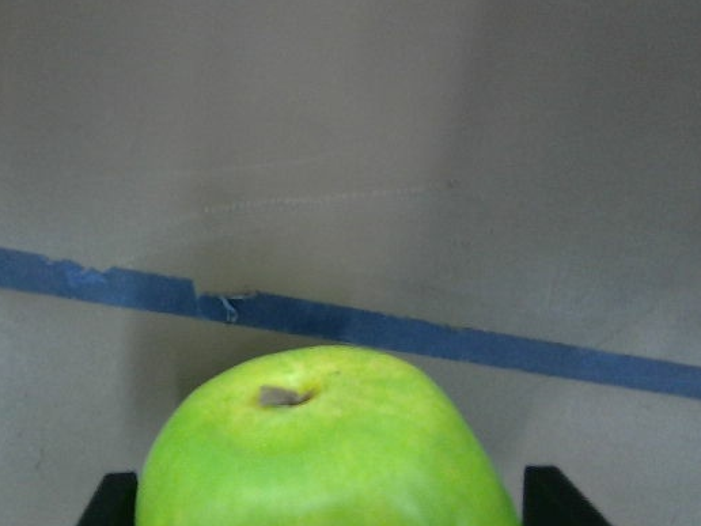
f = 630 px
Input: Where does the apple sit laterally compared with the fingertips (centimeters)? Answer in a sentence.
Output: The side offset from the fingertips to the apple works out to 0.4 cm to the left.
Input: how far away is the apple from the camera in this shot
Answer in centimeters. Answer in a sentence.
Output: Along the camera's viewing axis, the apple is 12.0 cm out.
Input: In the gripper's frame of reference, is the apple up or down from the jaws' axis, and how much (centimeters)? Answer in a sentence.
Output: In end-effector coordinates, the vertical delta from the gripper's pointing axis to the apple is 2.3 cm up.
